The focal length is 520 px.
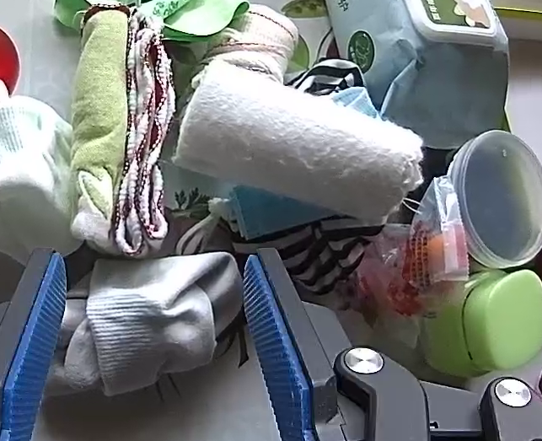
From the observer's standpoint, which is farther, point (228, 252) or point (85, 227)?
point (228, 252)

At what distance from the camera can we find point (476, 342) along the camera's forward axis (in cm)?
24.1

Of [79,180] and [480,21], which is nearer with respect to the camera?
[79,180]

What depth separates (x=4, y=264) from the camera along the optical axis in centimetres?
22.7

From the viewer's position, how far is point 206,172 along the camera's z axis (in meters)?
0.22

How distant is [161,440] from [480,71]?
25.8 centimetres

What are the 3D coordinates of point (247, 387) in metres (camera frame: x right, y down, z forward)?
(-0.009, 0.085, 0.255)

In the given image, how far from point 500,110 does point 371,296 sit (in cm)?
13.6

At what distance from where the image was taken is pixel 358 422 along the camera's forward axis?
80mm

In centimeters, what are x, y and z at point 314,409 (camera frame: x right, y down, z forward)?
(0.8, 3.1, 8.1)

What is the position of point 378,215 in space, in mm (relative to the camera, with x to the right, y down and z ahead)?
(48, -1, 229)

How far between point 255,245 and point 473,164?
117 mm

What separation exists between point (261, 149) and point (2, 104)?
112 mm

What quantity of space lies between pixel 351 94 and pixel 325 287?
3.83 inches

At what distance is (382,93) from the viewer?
273 millimetres

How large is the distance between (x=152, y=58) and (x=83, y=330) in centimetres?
12.2

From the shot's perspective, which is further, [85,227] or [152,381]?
[152,381]

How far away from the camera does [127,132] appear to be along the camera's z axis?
0.21 meters

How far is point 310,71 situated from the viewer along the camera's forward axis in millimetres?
270

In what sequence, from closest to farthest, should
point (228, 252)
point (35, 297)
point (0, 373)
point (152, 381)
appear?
point (0, 373) → point (35, 297) → point (152, 381) → point (228, 252)

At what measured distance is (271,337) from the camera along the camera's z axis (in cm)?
10.2

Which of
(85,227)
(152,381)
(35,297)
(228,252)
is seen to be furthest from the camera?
(228,252)

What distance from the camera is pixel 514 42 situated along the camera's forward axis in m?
0.36
